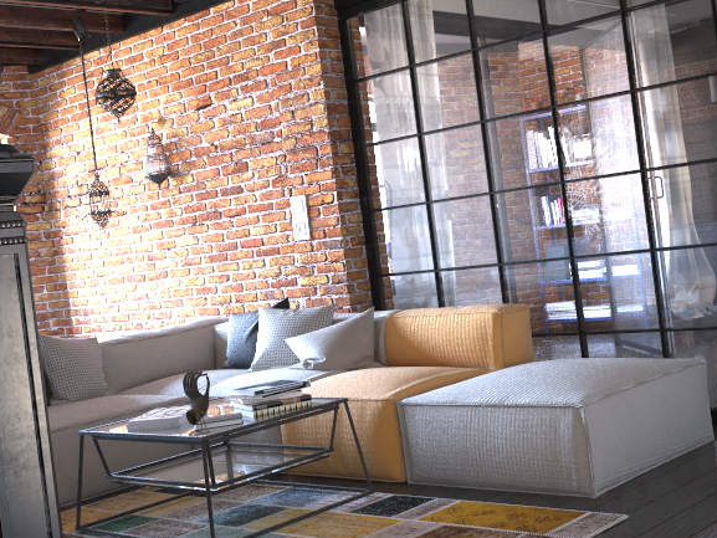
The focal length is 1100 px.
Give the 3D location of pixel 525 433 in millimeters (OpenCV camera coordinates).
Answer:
(621, 612, 4160)

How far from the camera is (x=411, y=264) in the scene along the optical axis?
616 cm

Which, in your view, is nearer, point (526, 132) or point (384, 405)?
point (384, 405)

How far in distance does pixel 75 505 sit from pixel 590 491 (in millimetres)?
2312

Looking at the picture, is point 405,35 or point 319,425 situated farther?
point 405,35

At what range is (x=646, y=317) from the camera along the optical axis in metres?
5.25

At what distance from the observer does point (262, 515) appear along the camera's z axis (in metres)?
4.30

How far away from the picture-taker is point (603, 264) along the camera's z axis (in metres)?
5.38

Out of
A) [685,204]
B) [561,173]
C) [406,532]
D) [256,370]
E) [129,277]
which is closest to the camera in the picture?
[406,532]

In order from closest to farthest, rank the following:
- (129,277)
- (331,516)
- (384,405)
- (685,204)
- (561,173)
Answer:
(331,516)
(384,405)
(685,204)
(561,173)
(129,277)

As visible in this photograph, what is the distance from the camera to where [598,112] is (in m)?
5.31

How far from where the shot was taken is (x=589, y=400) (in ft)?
13.3

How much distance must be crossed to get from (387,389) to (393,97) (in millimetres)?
2031

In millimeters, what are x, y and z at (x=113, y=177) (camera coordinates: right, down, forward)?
(-1704, -640, 7601)

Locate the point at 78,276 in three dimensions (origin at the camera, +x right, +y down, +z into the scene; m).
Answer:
(-2.05, 0.05, 7.99)

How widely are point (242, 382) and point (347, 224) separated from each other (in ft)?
4.15

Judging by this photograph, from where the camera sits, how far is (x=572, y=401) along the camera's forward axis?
13.3 ft

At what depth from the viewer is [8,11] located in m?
6.64

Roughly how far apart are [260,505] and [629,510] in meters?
1.48

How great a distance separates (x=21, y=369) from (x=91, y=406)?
318cm

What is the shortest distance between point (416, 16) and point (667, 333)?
7.07ft

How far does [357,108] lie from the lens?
6312mm

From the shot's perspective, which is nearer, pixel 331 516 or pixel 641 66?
pixel 331 516
